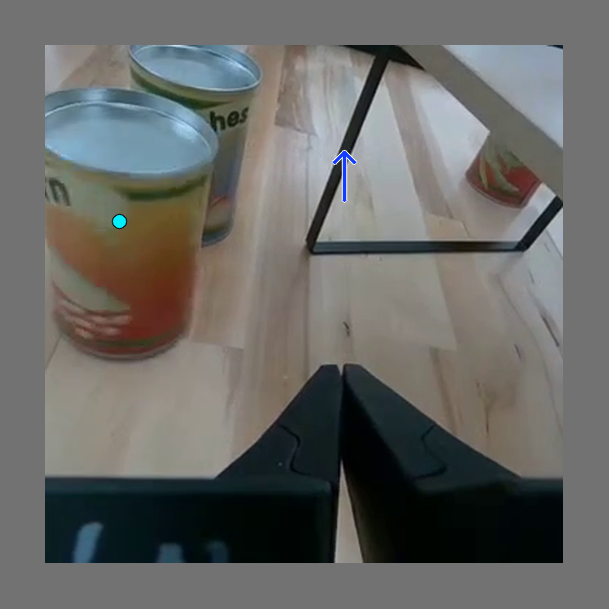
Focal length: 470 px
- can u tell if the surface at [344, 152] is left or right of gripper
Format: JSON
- {"estimate": "right"}
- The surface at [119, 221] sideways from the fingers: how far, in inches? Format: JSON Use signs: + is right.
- {"right_in": -3}
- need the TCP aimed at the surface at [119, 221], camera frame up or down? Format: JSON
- {"estimate": "up"}
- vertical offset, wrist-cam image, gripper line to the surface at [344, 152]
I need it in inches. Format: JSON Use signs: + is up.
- {"up_in": 2}
